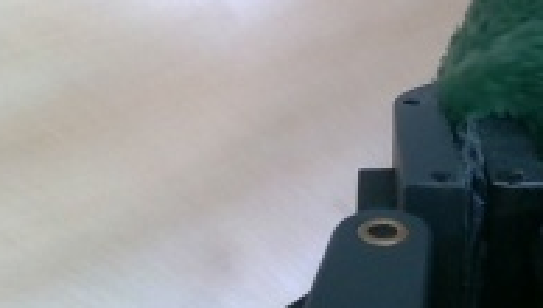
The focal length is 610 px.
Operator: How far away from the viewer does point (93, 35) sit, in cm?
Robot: 16.2 cm.
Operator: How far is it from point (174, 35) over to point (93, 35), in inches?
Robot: 0.8 in.
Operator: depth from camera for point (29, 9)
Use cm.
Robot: 16.6 cm.
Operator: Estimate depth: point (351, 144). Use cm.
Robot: 14.3 cm.
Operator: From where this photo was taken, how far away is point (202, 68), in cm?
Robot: 15.5 cm.
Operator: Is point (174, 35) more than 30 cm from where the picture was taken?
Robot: No.
